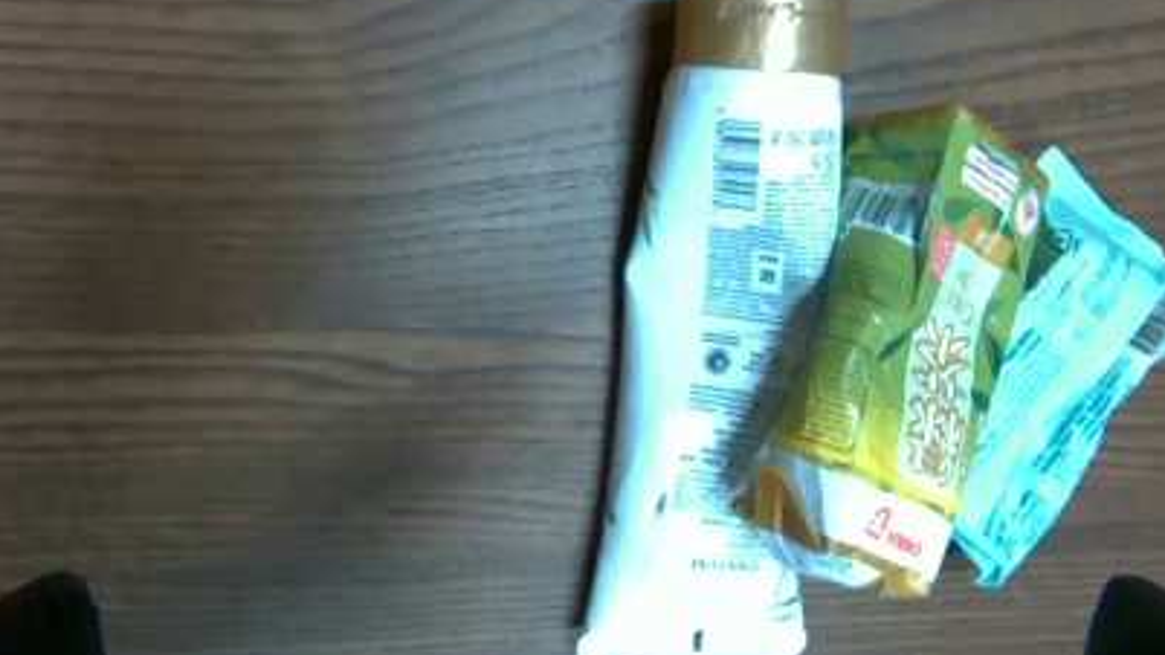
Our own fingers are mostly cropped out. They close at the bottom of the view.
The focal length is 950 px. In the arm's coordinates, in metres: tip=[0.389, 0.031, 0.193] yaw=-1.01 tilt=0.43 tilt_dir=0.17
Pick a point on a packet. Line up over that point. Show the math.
Packet: pixel (859, 462)
Where the gripper would land: (462, 369)
Gap right in the image: about 0.098 m
Gap up in the image: about -0.017 m
Image right, in the arm's axes = (cos(yaw), sin(yaw)) = (cos(-1.01), sin(-1.01)) = (0.532, -0.847)
Image up, in the arm's axes = (-sin(yaw), cos(yaw)) = (0.847, 0.532)
Move = gap right * image right + gap up * image up = 0.098 * (0.532, -0.847) + (-0.017) * (0.847, 0.532) = (0.038, -0.092) m
Target = tip + move = (0.389, 0.031) + (0.038, -0.092) = (0.427, -0.061) m
Length of the move = sqrt(0.038^2 + (-0.092)^2) = 0.100 m
Already lined up (within 0.02 m)? 0.100 >= 0.02, so no
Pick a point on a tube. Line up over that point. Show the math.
Tube: pixel (694, 601)
Where the gripper would land: (462, 369)
Gap right in the image: about 0.070 m
Gap up in the image: about -0.070 m
Image right, in the arm's axes = (cos(yaw), sin(yaw)) = (cos(-1.01), sin(-1.01)) = (0.532, -0.847)
Image up, in the arm's axes = (-sin(yaw), cos(yaw)) = (0.847, 0.532)
Move = gap right * image right + gap up * image up = 0.070 * (0.532, -0.847) + (-0.070) * (0.847, 0.532) = (-0.022, -0.097) m
Target = tip + move = (0.389, 0.031) + (-0.022, -0.097) = (0.367, -0.066) m
Length of the move = sqrt((-0.022)^2 + (-0.097)^2) = 0.099 m
Already lined up (within 0.02 m)? 0.099 >= 0.02, so no
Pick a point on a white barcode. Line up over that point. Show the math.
White barcode: pixel (737, 131)
Where the gripper would land: (462, 369)
Gap right in the image: about 0.072 m
Gap up in the image: about 0.069 m
Image right, in the arm's axes = (cos(yaw), sin(yaw)) = (cos(-1.01), sin(-1.01)) = (0.532, -0.847)
Image up, in the arm's axes = (-sin(yaw), cos(yaw)) = (0.847, 0.532)
Move = gap right * image right + gap up * image up = 0.072 * (0.532, -0.847) + 0.069 * (0.847, 0.532) = (0.097, -0.024) m
Target = tip + move = (0.389, 0.031) + (0.097, -0.024) = (0.486, 0.007) m
Length of the move = sqrt(0.097^2 + (-0.024)^2) = 0.100 m
Already lined up (within 0.02 m)? 0.100 >= 0.02, so no
